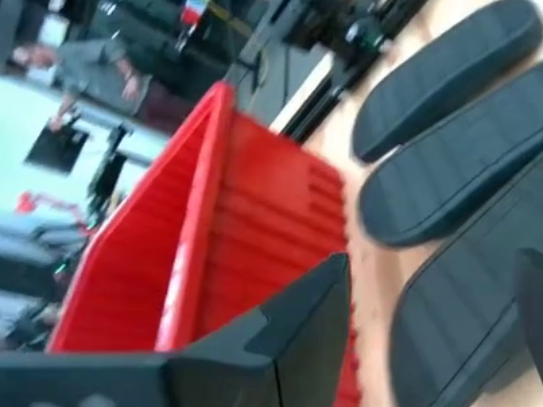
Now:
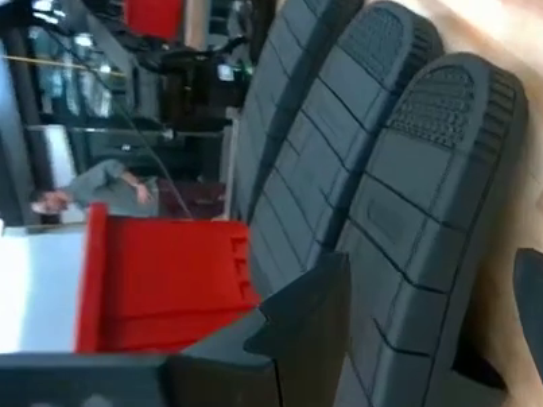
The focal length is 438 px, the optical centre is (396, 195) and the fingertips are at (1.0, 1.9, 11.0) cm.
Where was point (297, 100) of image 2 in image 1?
[454, 102]
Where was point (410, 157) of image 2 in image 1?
out of view
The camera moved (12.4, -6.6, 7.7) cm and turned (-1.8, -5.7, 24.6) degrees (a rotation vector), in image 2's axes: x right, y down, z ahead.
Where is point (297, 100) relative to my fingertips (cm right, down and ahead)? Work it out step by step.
In image 1: (454, 102)
Lens distortion: small
With the camera's turn undone = (454, 102) rotated by (1.8, 5.7, -24.6) degrees = (450, 61)
Shift in x = 450 − 297 = 153 px
Pixels from centre = 450 − 396 = 54 px
Depth = (focal length × move right − pixels from centre × move ahead) ÷ shift = (438 × 12.4 − 54 × 7.7) ÷ 153 = (5431.2 − 415.8) ÷ 153 = 5015.4 ÷ 153 = 32.8 cm
Right of the camera = (x − centre x) × depth ÷ focal length = (297 − 396) × 32.8 ÷ 438 = -7.4 cm
Down from the camera = (y − centre y) × depth ÷ focal length = (100 − 195) × 32.8 ÷ 438 = -7.1 cm
Offset = (right, down, depth) − fingertips = (-7.4, -7.1, 32.8) − (1.0, 1.9, 11.0) = (-8.4, -9.0, 21.8) cm
Between the fingers? no
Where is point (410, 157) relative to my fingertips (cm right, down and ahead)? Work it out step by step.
In image 1: out of view, so can't triangulate
Estimated depth ≈ 18.7 cm
Right of the camera = (x − centre x) × depth ÷ focal length = (410 − 396) × 18.7 ÷ 438 = 0.6 cm
Down from the camera = (y − centre y) × depth ÷ focal length = (157 − 195) × 18.7 ÷ 438 = -1.6 cm
Offset = (right, down, depth) − fingertips = (0.6, -1.6, 18.7) − (1.0, 1.9, 11.0) = (-0.4, -3.5, 7.7) cm
Between the fingers? no
